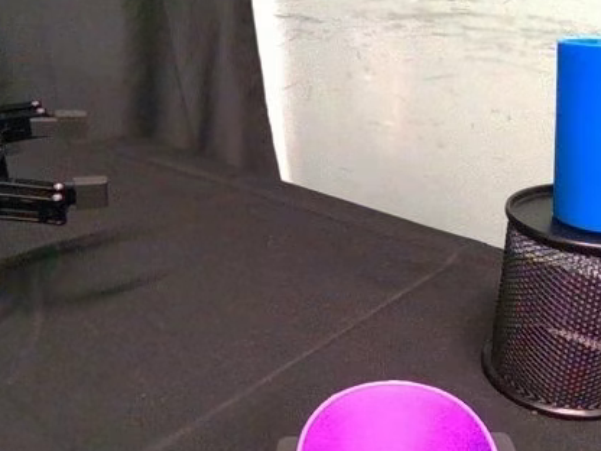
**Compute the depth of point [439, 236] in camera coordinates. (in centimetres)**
49.0 cm

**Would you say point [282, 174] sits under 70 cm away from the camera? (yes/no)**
no

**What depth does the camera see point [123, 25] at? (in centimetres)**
85.6 cm

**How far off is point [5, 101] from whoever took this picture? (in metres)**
0.814 m

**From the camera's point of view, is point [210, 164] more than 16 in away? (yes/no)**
yes

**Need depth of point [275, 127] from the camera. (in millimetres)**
1060 mm

